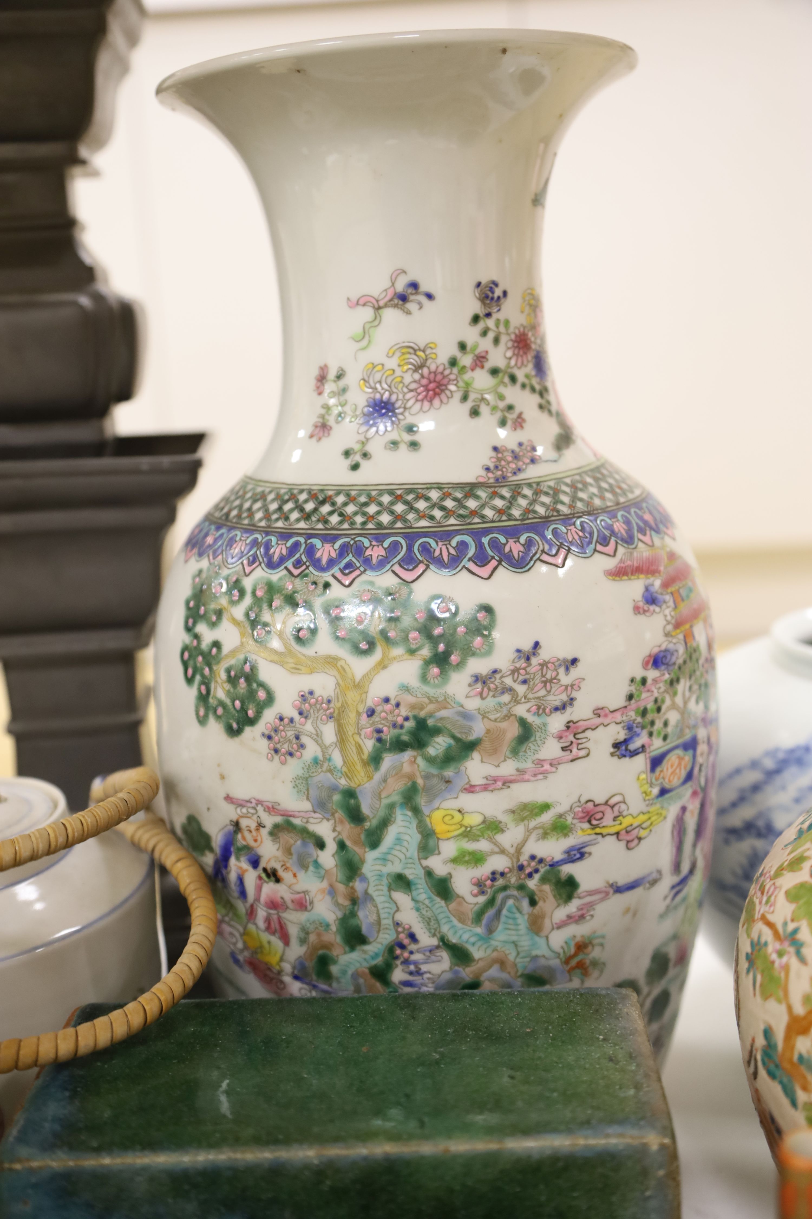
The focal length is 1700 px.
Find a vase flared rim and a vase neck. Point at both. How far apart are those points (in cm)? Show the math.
Vase flared rim: pixel (390, 40), depth ≈ 64.6 cm
Vase neck: pixel (410, 247), depth ≈ 70.6 cm
Gap across the image ≈ 6.7 cm
Depth gap = 70.6 - 64.6 = 6.0 cm
Distance = √(gap across the image² + depth gap²) = √(6.7² + 6.0²) = 9.0 cm
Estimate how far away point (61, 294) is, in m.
0.83
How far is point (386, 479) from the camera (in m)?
0.71
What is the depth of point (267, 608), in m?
0.70
